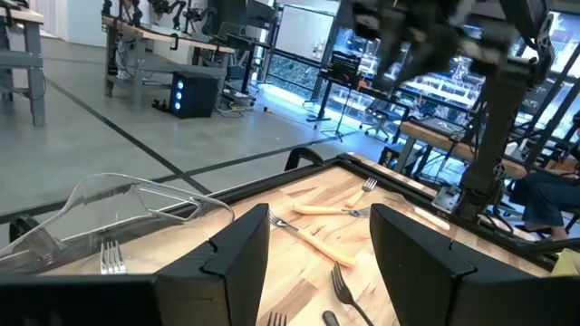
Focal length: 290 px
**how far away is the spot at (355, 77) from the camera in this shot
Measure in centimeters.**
407 cm.

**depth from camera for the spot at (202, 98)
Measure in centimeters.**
343 cm.

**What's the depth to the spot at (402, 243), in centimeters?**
8 cm.

